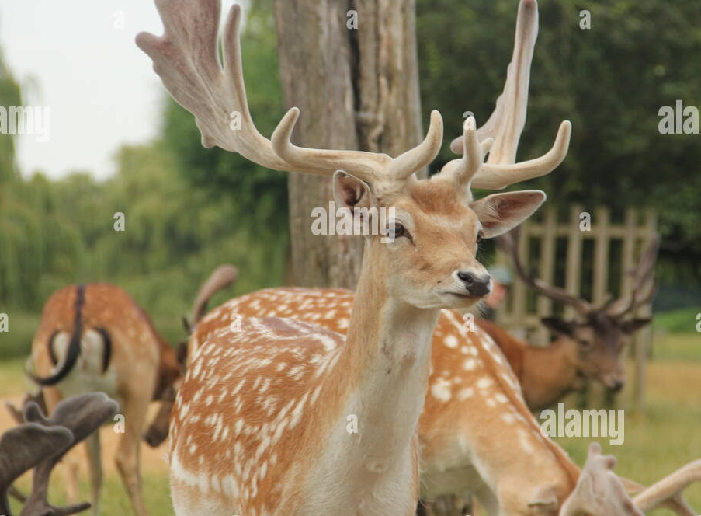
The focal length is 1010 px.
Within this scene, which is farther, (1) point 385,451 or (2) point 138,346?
(2) point 138,346

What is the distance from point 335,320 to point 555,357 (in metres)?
2.43

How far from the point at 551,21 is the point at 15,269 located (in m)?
7.32

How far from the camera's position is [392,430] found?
8.49ft

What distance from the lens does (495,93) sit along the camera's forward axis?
31.4ft

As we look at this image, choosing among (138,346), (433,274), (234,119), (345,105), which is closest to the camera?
(433,274)

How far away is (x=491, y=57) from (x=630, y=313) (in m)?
4.04

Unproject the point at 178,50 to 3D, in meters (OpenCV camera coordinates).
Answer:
(-0.52, -0.63, 3.07)

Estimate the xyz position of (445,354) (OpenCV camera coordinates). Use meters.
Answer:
(0.38, 0.38, 4.01)

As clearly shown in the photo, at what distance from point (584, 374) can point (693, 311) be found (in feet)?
60.5

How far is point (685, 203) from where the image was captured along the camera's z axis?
42.4 feet

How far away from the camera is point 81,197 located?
61.6 feet

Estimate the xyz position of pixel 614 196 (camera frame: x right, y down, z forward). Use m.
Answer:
(2.78, -0.64, 10.66)

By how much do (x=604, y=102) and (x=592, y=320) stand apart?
4139mm

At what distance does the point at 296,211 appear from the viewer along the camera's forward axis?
15.5 ft

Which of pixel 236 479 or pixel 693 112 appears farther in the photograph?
pixel 693 112

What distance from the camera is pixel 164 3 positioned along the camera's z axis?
10.0 feet

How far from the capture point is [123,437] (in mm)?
6058

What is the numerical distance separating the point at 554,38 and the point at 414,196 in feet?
24.9

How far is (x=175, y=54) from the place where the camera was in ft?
10.1

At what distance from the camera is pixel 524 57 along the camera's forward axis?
127 inches

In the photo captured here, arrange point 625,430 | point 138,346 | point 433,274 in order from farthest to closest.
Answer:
point 625,430 > point 138,346 > point 433,274

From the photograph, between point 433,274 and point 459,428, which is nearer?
point 433,274
